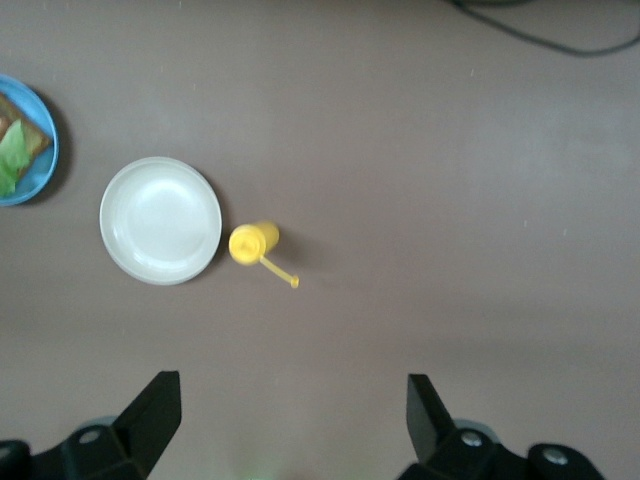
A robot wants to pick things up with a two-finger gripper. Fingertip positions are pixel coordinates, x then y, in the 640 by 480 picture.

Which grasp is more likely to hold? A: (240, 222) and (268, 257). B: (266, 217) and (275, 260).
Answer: A

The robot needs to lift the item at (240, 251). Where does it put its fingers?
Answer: [[236, 220], [266, 263]]

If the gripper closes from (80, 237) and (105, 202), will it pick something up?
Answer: No

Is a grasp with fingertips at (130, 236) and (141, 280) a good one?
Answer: No

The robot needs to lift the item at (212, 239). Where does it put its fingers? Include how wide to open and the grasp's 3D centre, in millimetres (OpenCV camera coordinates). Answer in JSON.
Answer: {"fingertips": [[121, 274], [149, 242]], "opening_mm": 76, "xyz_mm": [-314, 29, 648]}

